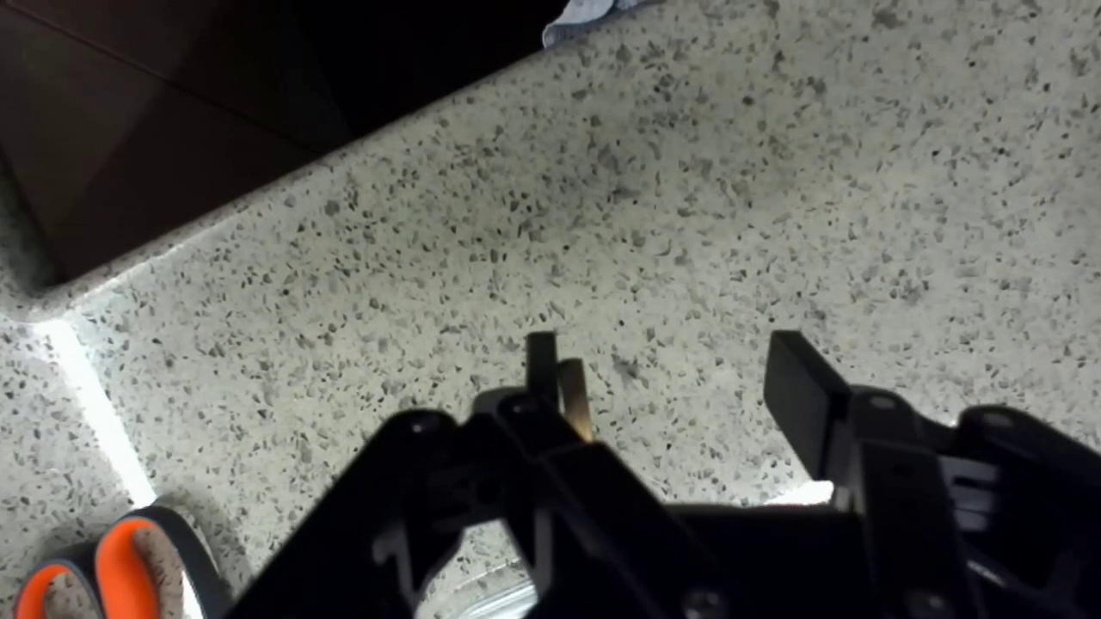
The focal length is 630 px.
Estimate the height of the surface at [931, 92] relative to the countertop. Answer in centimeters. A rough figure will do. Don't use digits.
Zero centimetres
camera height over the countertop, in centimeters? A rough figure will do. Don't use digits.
Twenty-four centimetres
